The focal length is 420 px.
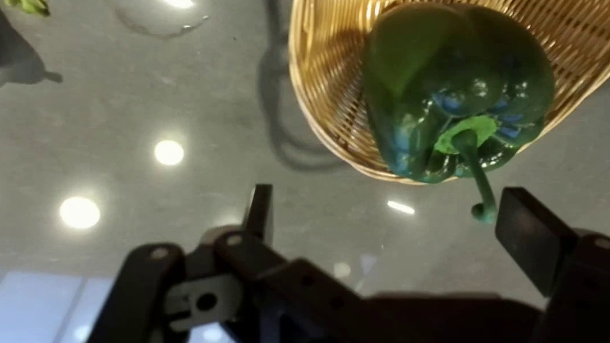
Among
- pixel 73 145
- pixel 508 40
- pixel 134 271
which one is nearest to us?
pixel 134 271

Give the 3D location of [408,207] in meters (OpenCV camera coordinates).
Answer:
(0.079, 0.027, 0.322)

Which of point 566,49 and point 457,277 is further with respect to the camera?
point 457,277

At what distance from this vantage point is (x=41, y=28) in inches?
9.02

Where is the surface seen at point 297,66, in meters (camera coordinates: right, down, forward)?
(-0.003, -0.047, 0.187)

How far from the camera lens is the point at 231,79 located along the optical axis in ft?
0.829

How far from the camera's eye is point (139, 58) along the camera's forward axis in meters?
0.242

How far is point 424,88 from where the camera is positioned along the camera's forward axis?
0.172 meters

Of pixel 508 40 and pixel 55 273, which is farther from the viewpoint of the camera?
pixel 55 273

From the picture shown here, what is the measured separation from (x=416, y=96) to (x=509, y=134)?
0.048 metres

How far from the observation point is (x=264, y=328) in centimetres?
9.8

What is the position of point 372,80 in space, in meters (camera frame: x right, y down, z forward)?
(0.032, -0.043, 0.198)

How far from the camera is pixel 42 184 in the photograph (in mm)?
289

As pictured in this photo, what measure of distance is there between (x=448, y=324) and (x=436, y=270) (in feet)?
0.969

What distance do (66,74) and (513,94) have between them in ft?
0.777

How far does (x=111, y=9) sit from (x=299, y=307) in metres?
0.209

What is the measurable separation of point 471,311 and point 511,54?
4.70 inches

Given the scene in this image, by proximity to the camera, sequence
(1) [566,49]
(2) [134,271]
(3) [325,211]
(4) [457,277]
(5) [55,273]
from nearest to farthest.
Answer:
(2) [134,271] < (1) [566,49] < (3) [325,211] < (5) [55,273] < (4) [457,277]

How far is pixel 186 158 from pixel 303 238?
11.1 centimetres

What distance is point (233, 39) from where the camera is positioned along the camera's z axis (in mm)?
239

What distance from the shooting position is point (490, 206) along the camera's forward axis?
0.561 feet

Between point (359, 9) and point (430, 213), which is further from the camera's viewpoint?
point (430, 213)

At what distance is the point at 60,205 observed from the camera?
30.1 centimetres
